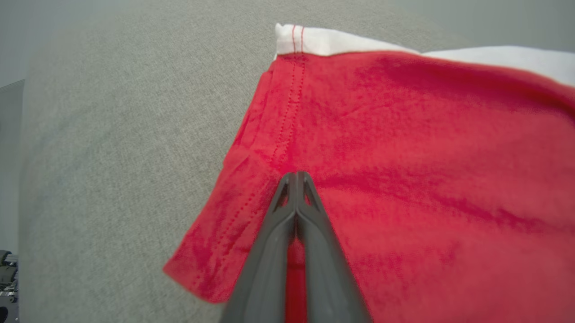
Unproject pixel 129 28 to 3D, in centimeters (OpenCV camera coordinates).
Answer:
(-19.0, -16.0, 25.9)

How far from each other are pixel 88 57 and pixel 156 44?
78 millimetres

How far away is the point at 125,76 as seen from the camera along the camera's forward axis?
204mm

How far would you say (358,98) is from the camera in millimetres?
116

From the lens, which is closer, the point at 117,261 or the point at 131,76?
the point at 117,261

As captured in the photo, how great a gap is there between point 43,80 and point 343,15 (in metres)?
0.343

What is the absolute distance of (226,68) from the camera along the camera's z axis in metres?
0.197

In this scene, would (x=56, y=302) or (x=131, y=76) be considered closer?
(x=56, y=302)

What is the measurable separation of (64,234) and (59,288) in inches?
1.26

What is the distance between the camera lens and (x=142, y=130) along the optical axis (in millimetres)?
165

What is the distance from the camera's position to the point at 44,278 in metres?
0.121

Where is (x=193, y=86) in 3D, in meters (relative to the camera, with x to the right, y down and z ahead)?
(-0.079, -0.063, 0.186)

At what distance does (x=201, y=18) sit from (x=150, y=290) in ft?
0.924

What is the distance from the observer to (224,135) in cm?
15.5

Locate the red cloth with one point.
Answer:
[404,135]

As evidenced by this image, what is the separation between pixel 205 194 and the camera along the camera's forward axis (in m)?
0.132

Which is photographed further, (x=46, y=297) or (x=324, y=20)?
(x=324, y=20)

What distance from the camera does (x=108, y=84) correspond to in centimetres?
20.0
